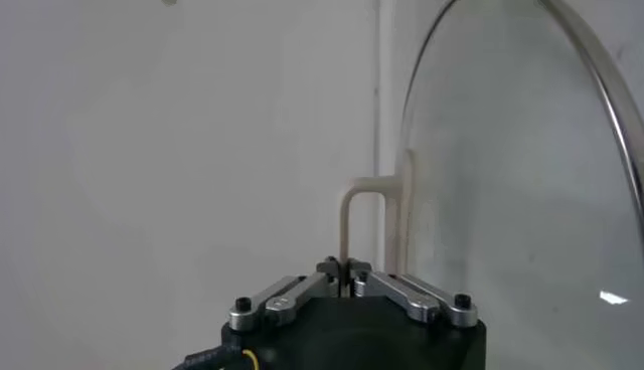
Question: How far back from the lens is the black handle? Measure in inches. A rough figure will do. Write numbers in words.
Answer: no black handle in view

Question: What is the true 3D distance from the surface at [214, 80] to the surface at [73, 18]? Measure in inches. A rough figure will do. Write numbers in words.
Answer: nine inches

Question: Tell me the distance between the surface at [212, 14] and the handle @ [363, 212]. Measure in inches. A rough figure will do. Write numbers in words.
Answer: fifteen inches

